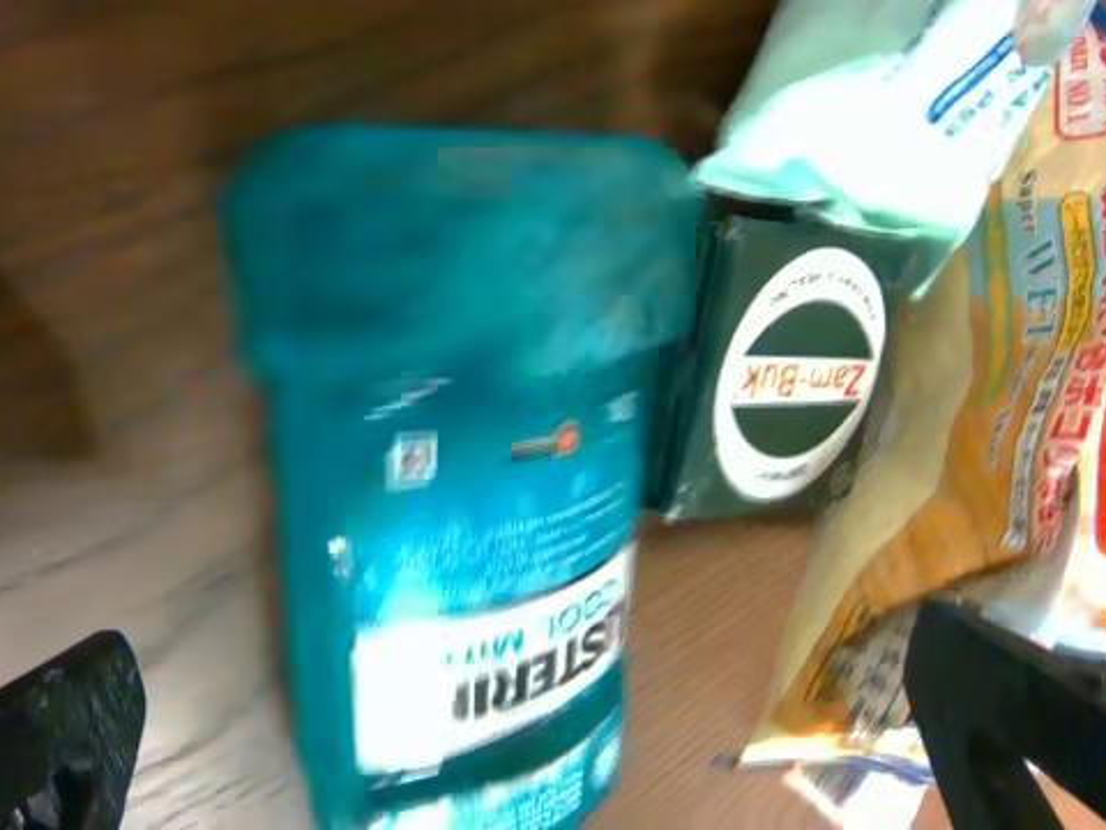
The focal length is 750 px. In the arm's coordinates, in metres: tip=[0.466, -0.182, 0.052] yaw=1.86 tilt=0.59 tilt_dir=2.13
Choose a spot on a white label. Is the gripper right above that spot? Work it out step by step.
White label: pixel (408, 462)
Spot straight below the gripper: (411, 595)
Offset right in the image ≈ 0.000 m
Offset up in the image ≈ 0.022 m
Image right, in the arm's axes = (cos(yaw), sin(yaw)) = (cos(1.86), sin(1.86)) = (-0.285, 0.958)
Image up, in the arm's axes = (-sin(yaw), cos(yaw)) = (-0.958, -0.285)
Move = offset right × image right + offset up × image up = 0.000 × (-0.285, 0.958) + 0.022 × (-0.958, -0.285) = (-0.021, -0.006) m
Target = tip + move = (0.466, -0.182) + (-0.021, -0.006) = (0.445, -0.188) m
Length of the move = √((-0.021)² + (-0.006)²) = 0.022 m
Lined up (within 0.02 m)? 0.022 ≥ 0.02, so no
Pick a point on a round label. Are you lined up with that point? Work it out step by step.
Round label: pixel (786, 367)
Spot straight below the gripper: (411, 595)
Offset right in the image ≈ 0.093 m
Offset up in the image ≈ 0.025 m
Image right, in the arm's axes = (cos(yaw), sin(yaw)) = (cos(1.86), sin(1.86)) = (-0.285, 0.958)
Image up, in the arm's axes = (-sin(yaw), cos(yaw)) = (-0.958, -0.285)
Move = offset right × image right + offset up × image up = 0.093 × (-0.285, 0.958) + 0.025 × (-0.958, -0.285) = (-0.050, 0.082) m
Target = tip + move = (0.466, -0.182) + (-0.050, 0.082) = (0.416, -0.100) m
Length of the move = √((-0.050)² + 0.082²) = 0.096 m
Lined up (within 0.02 m)? 0.096 ≥ 0.02, so no
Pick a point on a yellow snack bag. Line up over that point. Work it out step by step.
Yellow snack bag: pixel (1065, 395)
Spot straight below the gripper: (411, 595)
Offset right in the image ≈ 0.132 m
Offset up in the image ≈ 0.022 m
Image right, in the arm's axes = (cos(yaw), sin(yaw)) = (cos(1.86), sin(1.86)) = (-0.285, 0.958)
Image up, in the arm's axes = (-sin(yaw), cos(yaw)) = (-0.958, -0.285)
Move = offset right × image right + offset up × image up = 0.132 × (-0.285, 0.958) + 0.022 × (-0.958, -0.285) = (-0.059, 0.120) m
Target = tip + move = (0.466, -0.182) + (-0.059, 0.120) = (0.407, -0.062) m
Length of the move = √((-0.059)² + 0.120²) = 0.134 m
Lined up already (within 0.02 m)? 0.134 ≥ 0.02, so no
